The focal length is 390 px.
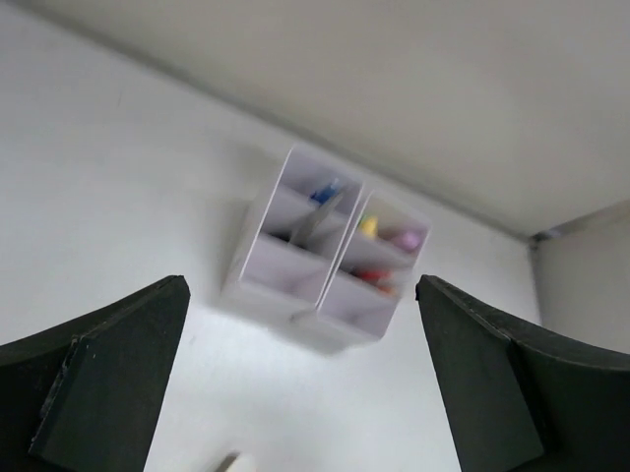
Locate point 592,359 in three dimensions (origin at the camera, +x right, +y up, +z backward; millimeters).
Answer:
(48, -21, -66)

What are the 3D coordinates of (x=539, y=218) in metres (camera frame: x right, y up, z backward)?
(0.459, 0.047, -0.790)

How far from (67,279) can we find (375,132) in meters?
0.463

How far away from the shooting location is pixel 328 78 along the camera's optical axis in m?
0.525

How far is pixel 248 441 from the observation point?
413 mm

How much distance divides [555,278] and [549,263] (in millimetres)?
41

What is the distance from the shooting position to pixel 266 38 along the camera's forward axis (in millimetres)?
480

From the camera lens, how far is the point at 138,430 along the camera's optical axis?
0.358ft

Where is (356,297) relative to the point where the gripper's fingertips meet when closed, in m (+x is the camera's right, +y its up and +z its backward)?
(0.054, -0.053, -0.325)

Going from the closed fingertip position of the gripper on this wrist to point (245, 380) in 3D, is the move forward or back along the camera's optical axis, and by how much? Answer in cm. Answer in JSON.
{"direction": "forward", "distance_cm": 28.4}

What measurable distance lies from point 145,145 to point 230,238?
15.6 cm

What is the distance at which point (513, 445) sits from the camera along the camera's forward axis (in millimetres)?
80

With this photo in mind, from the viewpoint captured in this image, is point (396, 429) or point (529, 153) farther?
point (529, 153)

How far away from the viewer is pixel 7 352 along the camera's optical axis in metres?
0.077

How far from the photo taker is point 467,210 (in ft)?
2.502

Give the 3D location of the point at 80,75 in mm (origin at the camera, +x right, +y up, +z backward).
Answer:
(-290, 203, -464)

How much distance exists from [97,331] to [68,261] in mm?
361

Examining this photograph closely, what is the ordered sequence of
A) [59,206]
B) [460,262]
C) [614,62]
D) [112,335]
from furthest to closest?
[460,262], [614,62], [59,206], [112,335]

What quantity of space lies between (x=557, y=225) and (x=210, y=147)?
724 millimetres

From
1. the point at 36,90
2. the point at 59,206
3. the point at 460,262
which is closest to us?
the point at 59,206

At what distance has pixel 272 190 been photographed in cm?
41.3

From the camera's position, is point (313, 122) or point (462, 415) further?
point (313, 122)

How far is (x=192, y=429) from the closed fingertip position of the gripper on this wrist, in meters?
0.322

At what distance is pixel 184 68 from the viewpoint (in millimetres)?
533

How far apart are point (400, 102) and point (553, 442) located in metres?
0.544

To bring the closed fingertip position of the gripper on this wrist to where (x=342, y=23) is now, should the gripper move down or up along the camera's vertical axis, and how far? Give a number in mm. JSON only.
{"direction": "up", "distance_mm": 274}

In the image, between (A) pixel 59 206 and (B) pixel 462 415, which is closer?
(B) pixel 462 415
